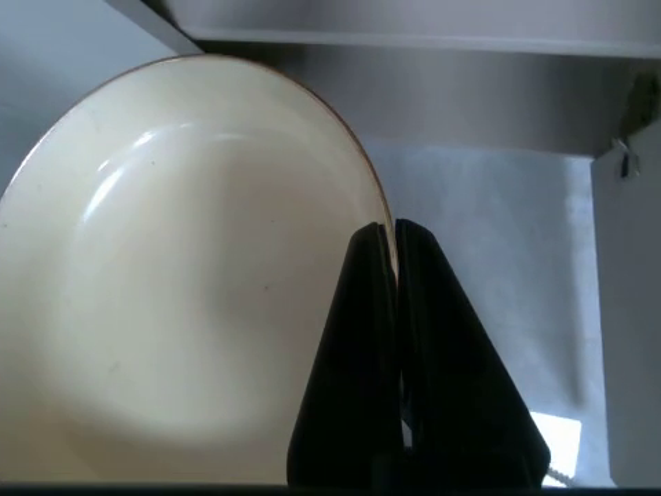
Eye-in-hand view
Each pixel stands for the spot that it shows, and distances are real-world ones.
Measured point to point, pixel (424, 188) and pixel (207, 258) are 0.57 m apart.
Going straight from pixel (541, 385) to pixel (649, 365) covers 0.26 m.
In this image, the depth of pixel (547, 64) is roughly 0.53 m.
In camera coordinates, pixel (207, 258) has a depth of 0.18 m.
